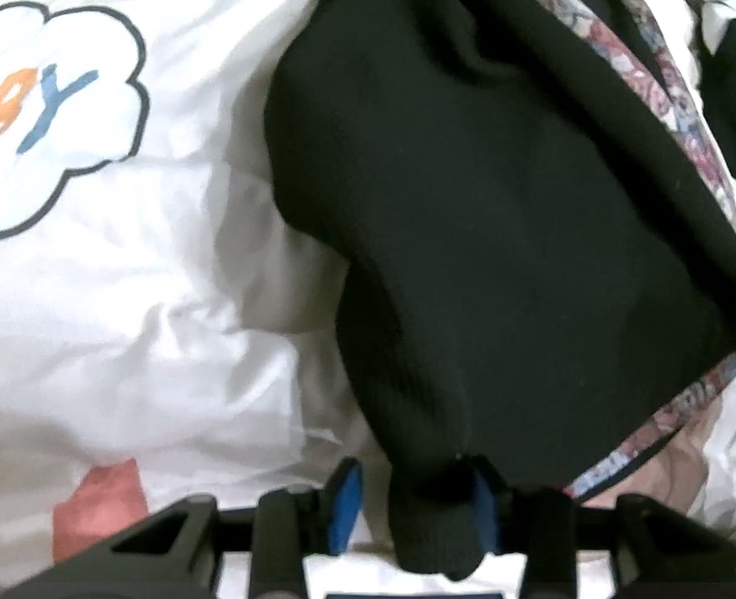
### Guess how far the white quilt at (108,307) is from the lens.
0.154 metres

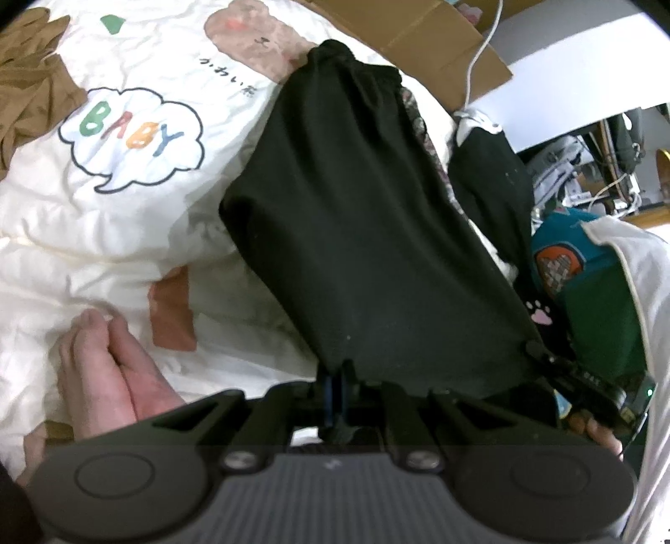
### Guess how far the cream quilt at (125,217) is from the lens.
0.227 metres

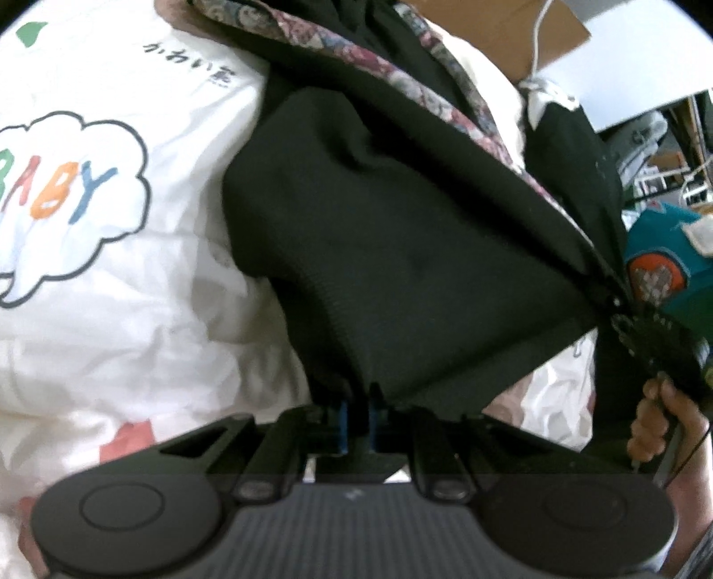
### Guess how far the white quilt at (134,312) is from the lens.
0.155 metres

